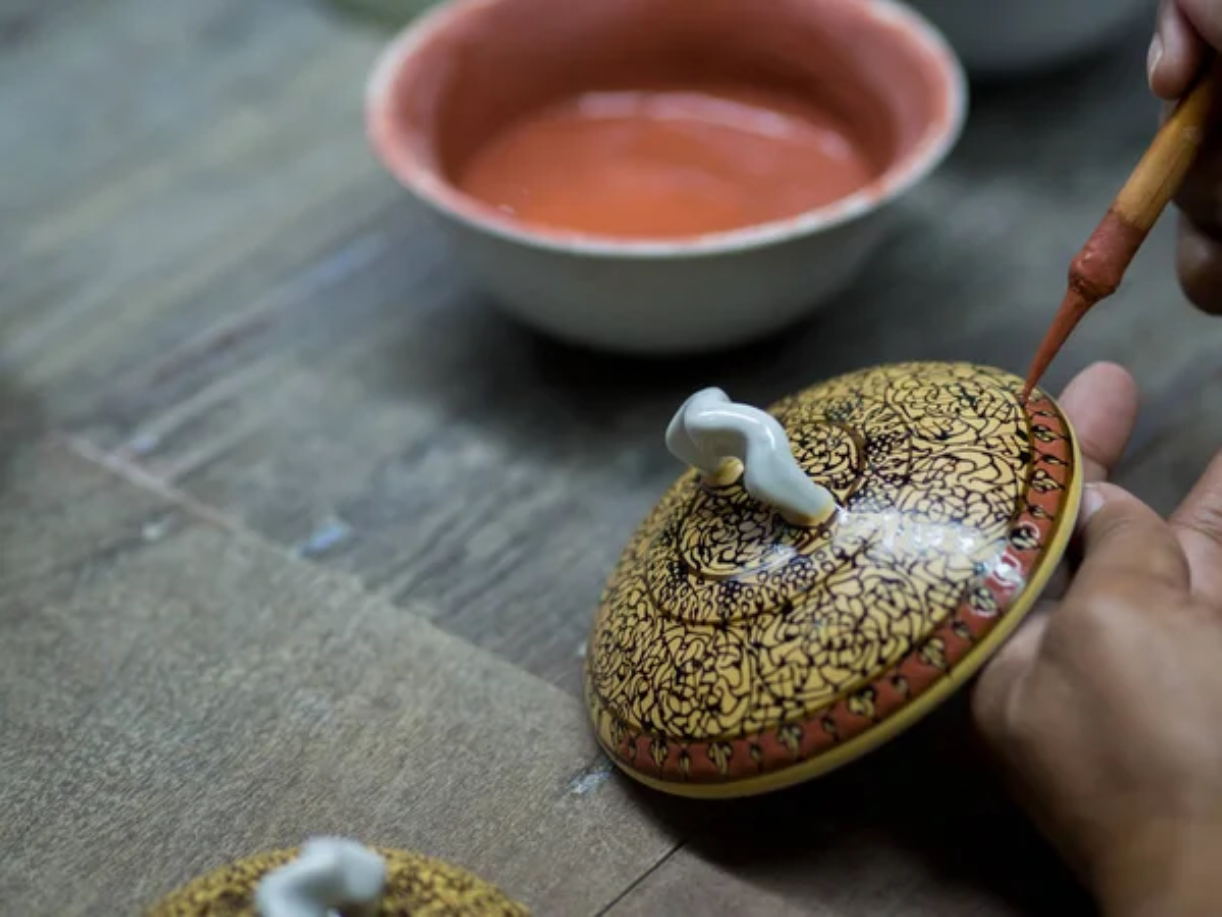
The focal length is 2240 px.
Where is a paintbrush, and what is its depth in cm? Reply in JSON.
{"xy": [1129, 219], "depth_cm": 43.0}
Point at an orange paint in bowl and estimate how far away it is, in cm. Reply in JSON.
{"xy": [671, 162], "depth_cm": 59.2}
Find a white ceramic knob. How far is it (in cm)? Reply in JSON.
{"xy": [752, 449], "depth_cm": 41.0}
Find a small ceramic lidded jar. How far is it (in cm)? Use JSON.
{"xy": [827, 571], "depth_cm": 40.7}
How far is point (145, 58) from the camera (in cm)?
73.3
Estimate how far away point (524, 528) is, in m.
0.521
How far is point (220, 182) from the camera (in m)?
0.663
